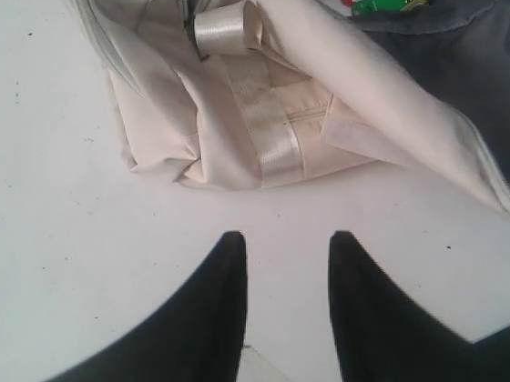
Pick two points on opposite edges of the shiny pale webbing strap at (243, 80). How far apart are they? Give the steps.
True size ≈ 15.2 cm
Edge pixels: (222, 8), (275, 185)
Size in the image = √((275 − 222)² + (185 − 8)²) = 185 px
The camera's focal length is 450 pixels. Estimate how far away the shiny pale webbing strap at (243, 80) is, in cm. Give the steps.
Depth = focal length × true size / size in the image = 450 × 15.2 / 185 = 37.0 cm
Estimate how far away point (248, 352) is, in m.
0.355
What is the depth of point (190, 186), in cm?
41.1
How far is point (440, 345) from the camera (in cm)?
6.8
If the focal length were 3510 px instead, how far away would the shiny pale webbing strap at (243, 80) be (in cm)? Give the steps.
Depth = focal length × true size / size in the image = 3510 × 15.2 / 185 = 288.4 cm
